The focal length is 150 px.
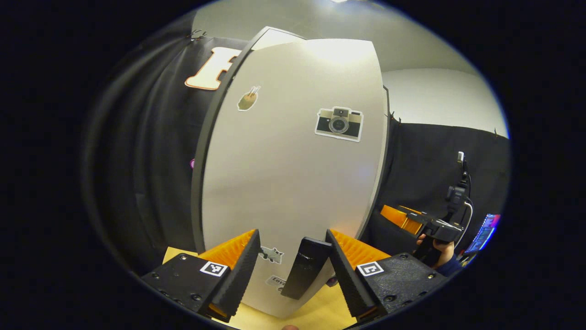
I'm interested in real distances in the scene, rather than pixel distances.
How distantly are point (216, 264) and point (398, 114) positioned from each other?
268.3 cm

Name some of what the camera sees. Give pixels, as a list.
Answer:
- light wooden floor panel (315, 316)

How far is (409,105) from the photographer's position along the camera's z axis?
1598 mm

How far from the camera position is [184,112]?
0.41m

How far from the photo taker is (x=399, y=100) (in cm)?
174.1

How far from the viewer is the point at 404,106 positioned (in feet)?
5.50

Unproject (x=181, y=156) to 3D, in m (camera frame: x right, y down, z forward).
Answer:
(-0.433, -0.059, 0.442)

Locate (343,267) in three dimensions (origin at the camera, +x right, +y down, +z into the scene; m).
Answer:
(0.034, 0.075, 0.073)

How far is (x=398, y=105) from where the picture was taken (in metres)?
1.76

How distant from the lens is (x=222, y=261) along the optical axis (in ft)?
0.25

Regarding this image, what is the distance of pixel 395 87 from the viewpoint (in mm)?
1654

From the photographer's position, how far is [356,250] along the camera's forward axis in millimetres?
93

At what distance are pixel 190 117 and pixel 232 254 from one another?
22.70 inches
